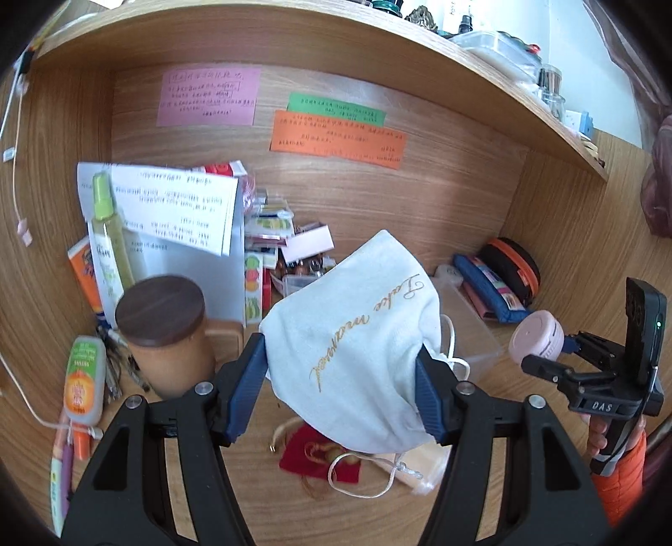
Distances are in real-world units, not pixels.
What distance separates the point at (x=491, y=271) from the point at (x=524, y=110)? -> 367 millimetres.
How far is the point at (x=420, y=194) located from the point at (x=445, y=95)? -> 199 millimetres.
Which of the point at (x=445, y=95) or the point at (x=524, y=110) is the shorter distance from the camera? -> The point at (x=524, y=110).
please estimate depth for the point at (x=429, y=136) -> 372 millimetres.
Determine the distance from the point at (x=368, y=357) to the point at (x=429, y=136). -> 410 millimetres.
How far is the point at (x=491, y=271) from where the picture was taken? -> 472 millimetres.
